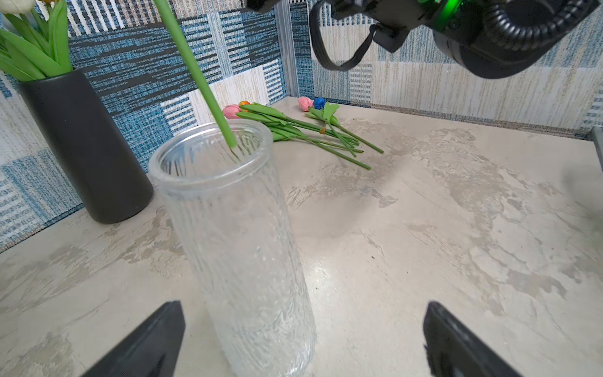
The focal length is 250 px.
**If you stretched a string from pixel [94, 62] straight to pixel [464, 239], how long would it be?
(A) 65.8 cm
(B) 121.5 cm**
A

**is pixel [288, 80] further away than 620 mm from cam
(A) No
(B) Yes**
B

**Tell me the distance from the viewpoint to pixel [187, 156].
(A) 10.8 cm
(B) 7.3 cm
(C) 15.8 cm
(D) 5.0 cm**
C

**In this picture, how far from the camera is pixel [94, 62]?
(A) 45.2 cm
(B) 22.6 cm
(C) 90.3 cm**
A

